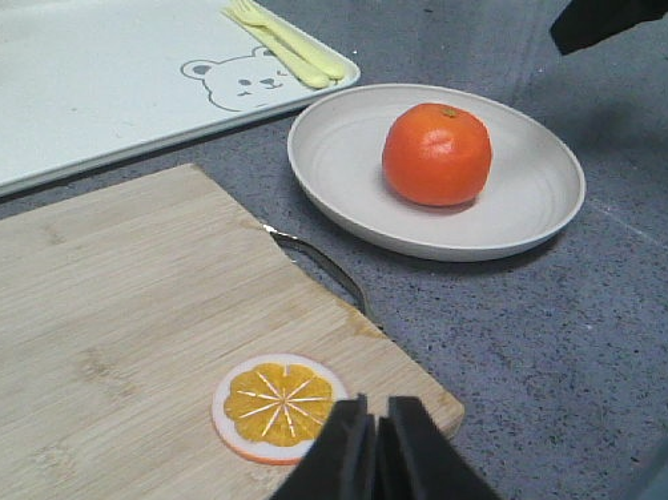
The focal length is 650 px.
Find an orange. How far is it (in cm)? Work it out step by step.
Location: (435, 158)
Opposite edges: (385, 142), (489, 168)
Size in the image = √((489 − 385)² + (168 − 142)²) = 107 px
True size ≈ 6.9 cm
Depth = focal length × true size ÷ size in the image = 650 × 6.9 ÷ 107 = 41.9 cm
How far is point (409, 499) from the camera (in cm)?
8.9
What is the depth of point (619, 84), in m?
0.622
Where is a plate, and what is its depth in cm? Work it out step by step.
Location: (532, 193)
Opposite edges: (288, 143), (582, 202)
Size in the image = √((582 − 288)² + (202 − 143)²) = 300 px
True size ≈ 19.4 cm
Depth = focal length × true size ÷ size in the image = 650 × 19.4 ÷ 300 = 42.0 cm
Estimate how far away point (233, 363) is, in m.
0.299
